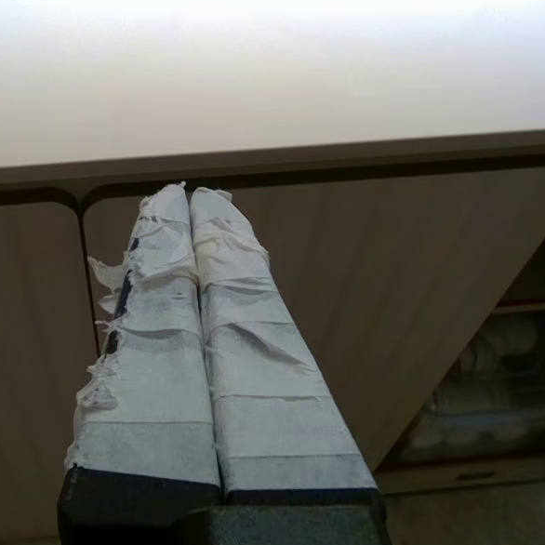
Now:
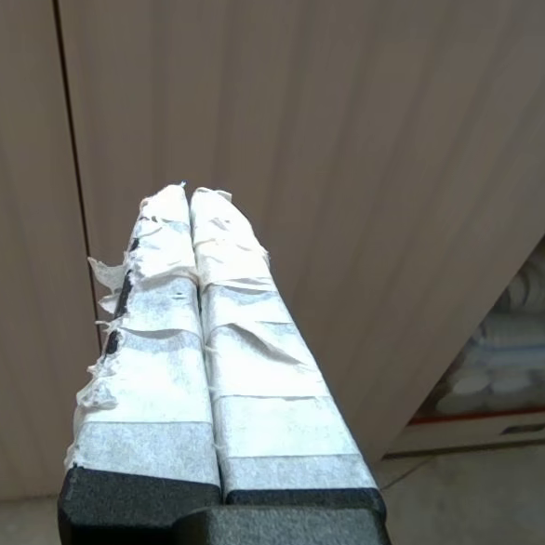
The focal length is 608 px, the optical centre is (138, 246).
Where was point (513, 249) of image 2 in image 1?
[442, 359]
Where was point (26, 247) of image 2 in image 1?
[54, 368]
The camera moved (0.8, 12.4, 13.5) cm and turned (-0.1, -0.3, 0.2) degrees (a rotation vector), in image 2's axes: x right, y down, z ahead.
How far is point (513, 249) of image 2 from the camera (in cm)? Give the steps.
Same point in image 1: (442, 359)
Lens distortion: small
Corrected for the turn = (442, 359) rotated by (0.1, 0.3, -0.2) degrees = (446, 357)
Disparity in y = 357 - 249 = 108 px
Pixels from centre = 357 - 246 = 111 px
Depth = (focal length × move down - pixels from centre × move ahead) / disparity = (608 × 12.4 - 111 × 13.5) / 108 = (7539.2 - 1498.5) / 108 = 6040.7 / 108 = 55.9 cm
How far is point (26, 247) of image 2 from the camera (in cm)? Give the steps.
Same point in image 1: (54, 368)
Lens distortion: small
Corrected for the turn = (54, 368) rotated by (0.1, 0.3, -0.2) degrees = (58, 367)
Disparity in y = 367 - 247 = 120 px
Pixels from centre = 367 - 246 = 121 px
Depth = (focal length × move down - pixels from centre × move ahead) / disparity = (608 × 12.4 - 121 × 13.5) / 120 = (7539.2 - 1633.5) / 120 = 5905.7 / 120 = 49.2 cm
